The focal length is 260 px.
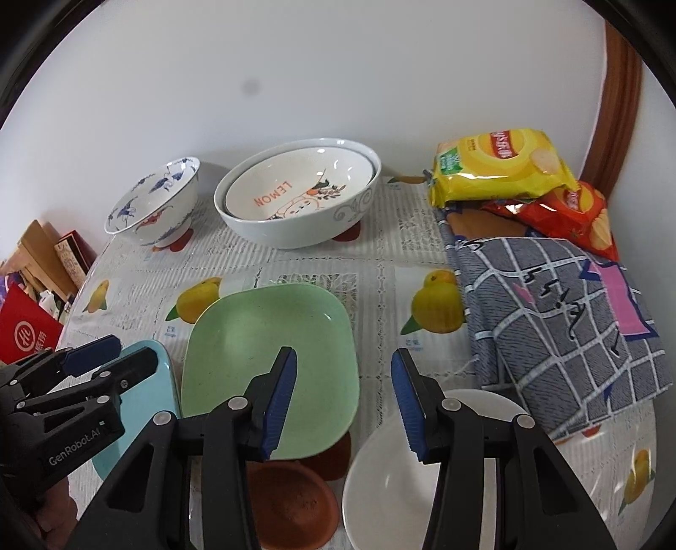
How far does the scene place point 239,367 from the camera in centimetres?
20.0

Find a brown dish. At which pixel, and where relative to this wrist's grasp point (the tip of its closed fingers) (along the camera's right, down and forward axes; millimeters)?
(292,499), offset (-37, 110, 6)

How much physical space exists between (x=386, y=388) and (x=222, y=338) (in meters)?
0.146

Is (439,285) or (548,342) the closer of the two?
(548,342)

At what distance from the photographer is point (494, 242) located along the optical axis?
0.210m

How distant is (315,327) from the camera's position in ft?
0.703

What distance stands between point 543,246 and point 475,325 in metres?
0.115

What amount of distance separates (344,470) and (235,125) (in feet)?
1.465

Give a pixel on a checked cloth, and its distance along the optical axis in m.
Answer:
(558, 322), 0.170 m

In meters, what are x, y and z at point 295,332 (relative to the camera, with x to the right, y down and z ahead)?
(-0.040, 0.037, 0.216)

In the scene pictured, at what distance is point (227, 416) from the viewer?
67 millimetres

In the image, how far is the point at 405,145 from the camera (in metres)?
0.343

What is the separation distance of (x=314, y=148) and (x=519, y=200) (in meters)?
0.281

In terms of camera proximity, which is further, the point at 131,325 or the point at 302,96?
the point at 302,96

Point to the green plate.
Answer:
(271, 360)

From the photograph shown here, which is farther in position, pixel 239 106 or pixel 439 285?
pixel 239 106

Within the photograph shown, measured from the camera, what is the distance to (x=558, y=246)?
199mm

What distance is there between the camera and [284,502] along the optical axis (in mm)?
134

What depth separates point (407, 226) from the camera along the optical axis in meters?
0.295

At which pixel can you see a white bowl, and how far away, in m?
[389,478], 0.126 m

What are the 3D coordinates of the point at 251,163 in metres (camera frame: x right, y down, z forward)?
(-0.127, -0.174, 0.316)
